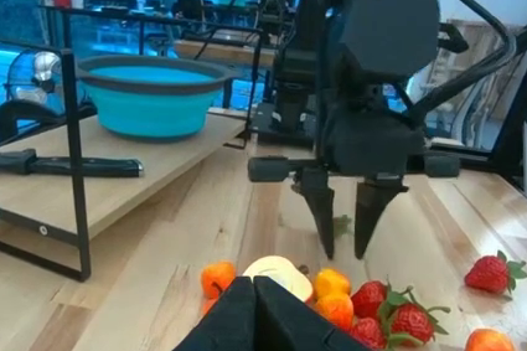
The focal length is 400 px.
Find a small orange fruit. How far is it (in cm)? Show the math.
Location: (335, 305)
Endpoints: (323, 297), (353, 319)
Span in pixels = sqrt((353 - 323)^2 + (319 - 297)^2) = 37 px
Real span ≈ 2.7 cm
Depth = focal length * real span / span in pixels = 400 * 2.7 / 37 = 29.2 cm
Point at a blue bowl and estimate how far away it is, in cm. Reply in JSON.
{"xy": [153, 93], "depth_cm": 45.7}
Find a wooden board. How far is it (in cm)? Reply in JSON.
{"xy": [35, 196], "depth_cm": 36.9}
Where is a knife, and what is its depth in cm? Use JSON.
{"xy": [17, 163], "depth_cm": 40.0}
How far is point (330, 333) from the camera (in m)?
0.072
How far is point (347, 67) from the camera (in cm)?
28.6
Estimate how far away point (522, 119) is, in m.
0.632
